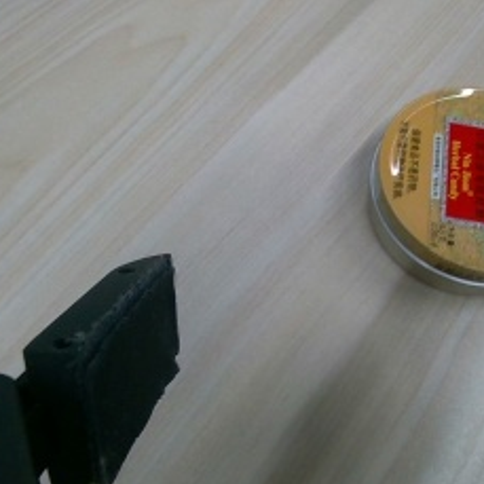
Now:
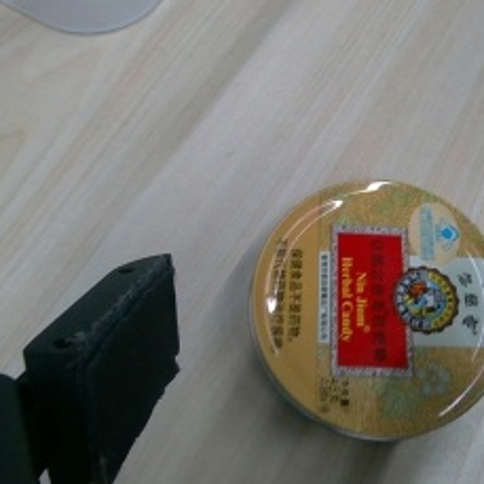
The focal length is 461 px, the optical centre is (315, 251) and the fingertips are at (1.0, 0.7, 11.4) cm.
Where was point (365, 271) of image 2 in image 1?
[470, 153]
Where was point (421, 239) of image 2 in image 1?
out of view
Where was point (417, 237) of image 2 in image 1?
out of view
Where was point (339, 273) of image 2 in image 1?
[449, 151]
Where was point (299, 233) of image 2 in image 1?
[418, 118]
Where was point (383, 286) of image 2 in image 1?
out of view
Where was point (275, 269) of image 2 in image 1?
[398, 141]
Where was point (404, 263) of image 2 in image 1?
out of view
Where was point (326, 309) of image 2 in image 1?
[438, 175]
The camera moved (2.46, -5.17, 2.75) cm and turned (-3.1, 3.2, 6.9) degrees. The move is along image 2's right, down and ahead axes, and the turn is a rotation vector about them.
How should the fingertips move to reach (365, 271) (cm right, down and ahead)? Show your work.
In image 1: (470, 153)
Lens distortion: small
Corrected for the turn = (470, 153) rotated by (3.1, -3.2, -6.9) degrees = (430, 112)
Disparity in y = 112 - 271 = -159 px
Pixels from centre = 112 - 251 = -139 px
Depth = (focal length * move down - pixels from centre * move ahead) / disparity = (461 * (-5.17) - (-139) * 2.75) / (-159) = (-2383.37 - (-382.25)) / (-159) = -2001.12 / (-159) = 12.6 cm
Right of the camera = (x - centre x) * depth / focal length = (365 - 315) * 12.6 / 461 = 1.4 cm
Down from the camera = (y - centre y) * depth / focal length = (271 - 251) * 12.6 / 461 = 0.5 cm
Offset = (right, down, depth) - fingertips = (1.4, 0.5, 12.6) - (1.0, 0.7, 11.4) = (0.4, -0.2, 1.2) cm
Would the fingertips close on that exact spot? maybe
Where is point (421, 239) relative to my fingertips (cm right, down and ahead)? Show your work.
In image 1: out of view, so can't triangulate
Depth by eye: about 12.9 cm
Right of the camera = (x - centre x) * depth / focal length = (421 - 315) * 12.9 / 461 = 3.0 cm
Down from the camera = (y - centre y) * depth / focal length = (239 - 251) * 12.9 / 461 = -0.3 cm
Offset = (right, down, depth) - fingertips = (3.0, -0.3, 12.9) - (1.0, 0.7, 11.4) = (2.0, -1.0, 1.5) cm
Would the fingertips close on that exact spot? no
